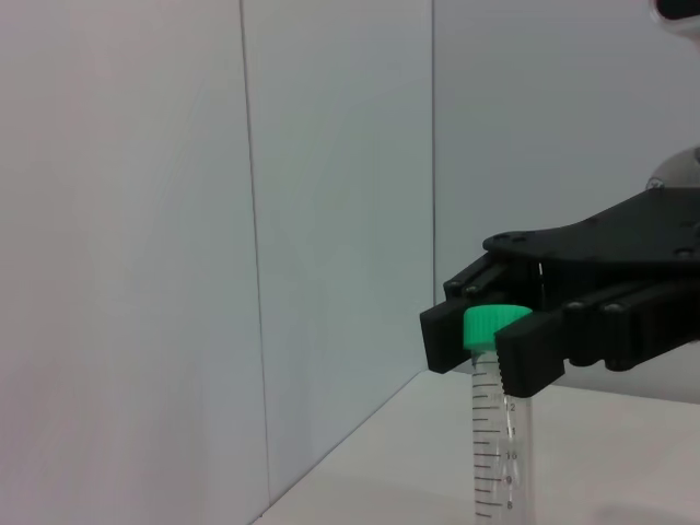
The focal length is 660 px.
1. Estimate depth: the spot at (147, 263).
It's roughly 41.7 centimetres from the lens.
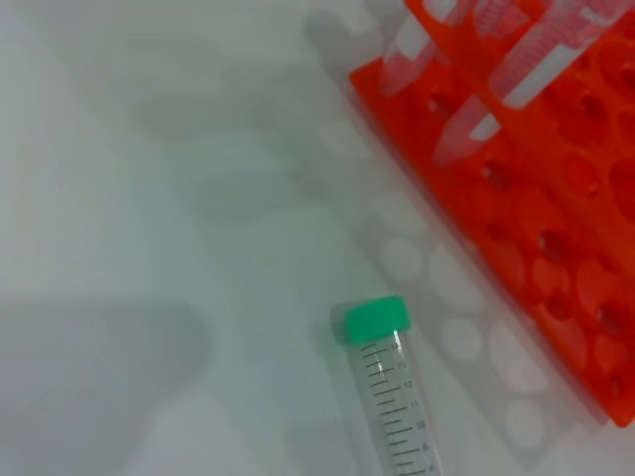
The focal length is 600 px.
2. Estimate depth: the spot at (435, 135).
It's roughly 23.6 centimetres from the lens.
